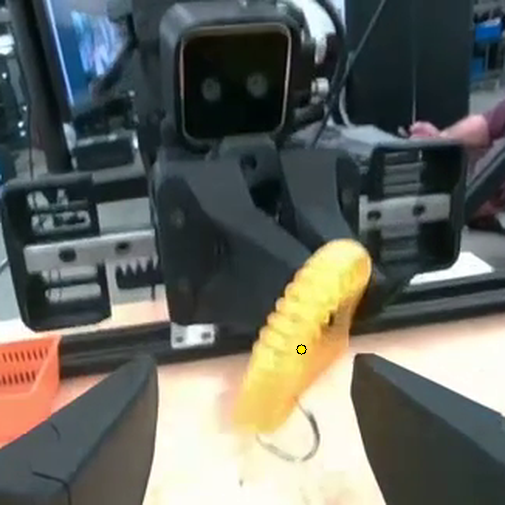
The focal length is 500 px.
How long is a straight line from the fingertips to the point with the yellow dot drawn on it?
0.5 inches.

